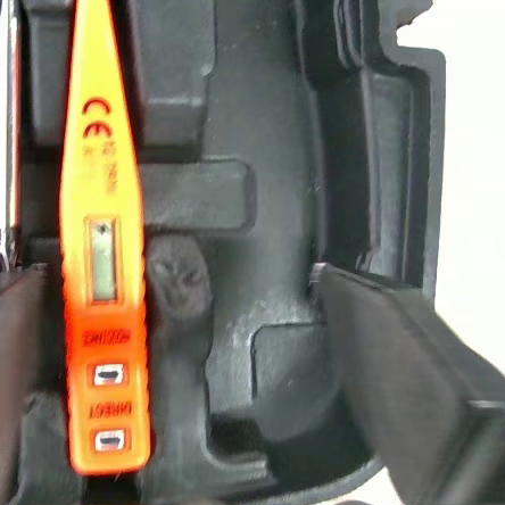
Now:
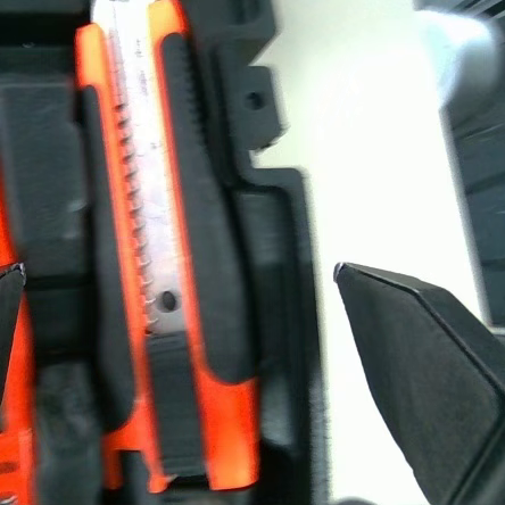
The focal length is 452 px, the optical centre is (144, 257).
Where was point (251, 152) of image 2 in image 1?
[391, 28]
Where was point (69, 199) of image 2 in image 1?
[196, 62]
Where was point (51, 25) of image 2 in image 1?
out of view
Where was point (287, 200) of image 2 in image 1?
[422, 84]
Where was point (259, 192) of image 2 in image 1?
[393, 74]
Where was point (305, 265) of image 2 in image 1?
[434, 155]
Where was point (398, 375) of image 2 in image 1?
on the gripper
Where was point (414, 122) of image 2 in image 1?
out of view
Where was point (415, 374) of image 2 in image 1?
on the gripper
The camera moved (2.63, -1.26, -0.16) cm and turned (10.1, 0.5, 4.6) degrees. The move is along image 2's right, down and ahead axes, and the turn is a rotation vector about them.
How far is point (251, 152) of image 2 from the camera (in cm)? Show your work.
In image 1: (391, 28)
Lens distortion: small
Without the rotation = (391, 28) rotated by (-10.1, -0.5, -4.6) degrees = (354, 105)
Parallax in x = 354 - 251 = 103 px
Pixels from centre = 354 - 144 = 210 px
Depth = (focal length × move right - pixels from centre × move ahead) / parallax = (452 × 2.63 - 210 × (-0.16)) / 103 = (1188.76 - (-33.6)) / 103 = 1222.36 / 103 = 11.9 cm
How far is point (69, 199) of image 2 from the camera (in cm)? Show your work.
In image 1: (196, 62)
Lens distortion: small
Without the rotation = (196, 62) rotated by (-10.1, -0.5, -4.6) degrees = (177, 148)
Parallax in x = 177 - 69 = 108 px
Pixels from centre = 177 - 144 = 33 px
Depth = (focal length × move right - pixels from centre × move ahead) / parallax = (452 × 2.63 - 33 × (-0.16)) / 108 = (1188.76 - (-5.28)) / 108 = 1194.04 / 108 = 11.1 cm
